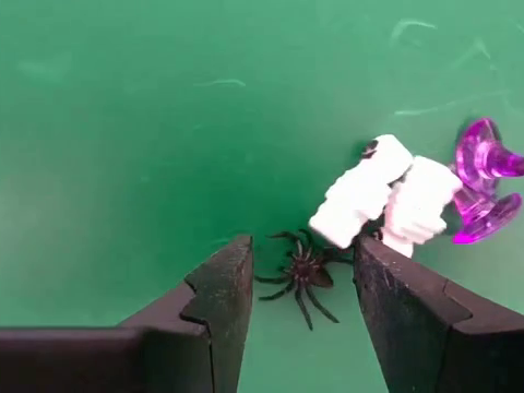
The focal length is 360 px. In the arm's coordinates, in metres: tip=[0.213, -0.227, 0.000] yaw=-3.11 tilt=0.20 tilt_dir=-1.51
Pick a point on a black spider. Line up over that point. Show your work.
Black spider: pixel (302, 271)
Where the gripper would land: (312, 249)
Gap right in the picture ≈ -0.003 m
Gap up in the picture ≈ -0.008 m
Picture right, in the arm's axes = (cos(yaw), sin(yaw)) = (cos(-3.11), sin(-3.11)) = (-1.000, -0.032)
Picture up, in the arm's axes = (-sin(yaw), cos(yaw)) = (0.032, -1.000)
Move = gap right * picture right + gap up * picture up = -0.003 * (-1.000, -0.032) + (-0.008) * (0.032, -1.000) = (0.003, 0.008) m
New position = tip + move = (0.213, -0.227) + (0.003, 0.008) = (0.216, -0.219) m
Distance to move = sqrt(0.003^2 + 0.008^2) = 0.009 m
Lined up to begin with (within 0.02 m)? 0.009 < 0.02, so yes
